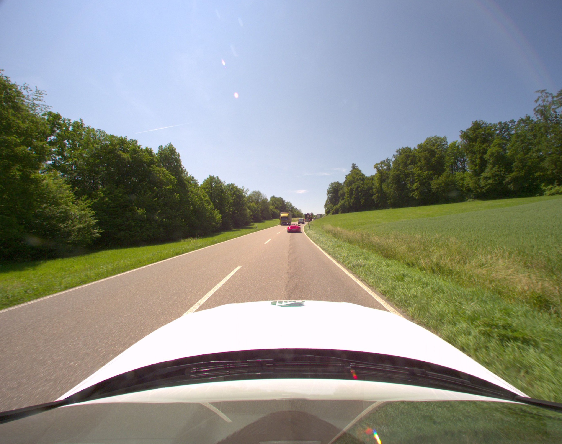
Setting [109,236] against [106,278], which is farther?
[109,236]

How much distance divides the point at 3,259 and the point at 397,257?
30392 millimetres

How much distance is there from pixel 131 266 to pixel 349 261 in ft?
25.7

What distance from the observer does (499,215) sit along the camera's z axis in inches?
1065

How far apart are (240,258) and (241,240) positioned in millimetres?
9310

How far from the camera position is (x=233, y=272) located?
6498 millimetres

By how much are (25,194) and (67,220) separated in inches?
158

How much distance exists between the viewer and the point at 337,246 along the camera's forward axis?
11.3 m

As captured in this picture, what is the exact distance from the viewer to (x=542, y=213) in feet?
74.5

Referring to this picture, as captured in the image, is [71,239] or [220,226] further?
[220,226]

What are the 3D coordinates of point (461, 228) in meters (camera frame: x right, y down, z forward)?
(15.26, 0.67, 18.12)

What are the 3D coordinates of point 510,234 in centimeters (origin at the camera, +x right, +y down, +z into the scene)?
(1465, 86, 1368)

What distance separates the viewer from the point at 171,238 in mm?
40338

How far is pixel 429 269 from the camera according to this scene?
7.79m

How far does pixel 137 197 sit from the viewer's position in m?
40.3

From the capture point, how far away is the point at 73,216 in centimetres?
2364

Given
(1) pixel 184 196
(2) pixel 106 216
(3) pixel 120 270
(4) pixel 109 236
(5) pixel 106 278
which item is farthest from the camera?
(1) pixel 184 196

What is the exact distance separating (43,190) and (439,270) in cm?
3265

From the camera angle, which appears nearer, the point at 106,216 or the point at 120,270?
the point at 120,270

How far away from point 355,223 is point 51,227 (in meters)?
49.7

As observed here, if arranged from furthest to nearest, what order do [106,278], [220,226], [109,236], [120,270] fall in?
1. [220,226]
2. [109,236]
3. [120,270]
4. [106,278]

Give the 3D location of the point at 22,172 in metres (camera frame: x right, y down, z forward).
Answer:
(-23.44, -4.22, 18.74)

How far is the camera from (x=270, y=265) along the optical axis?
25.0 ft
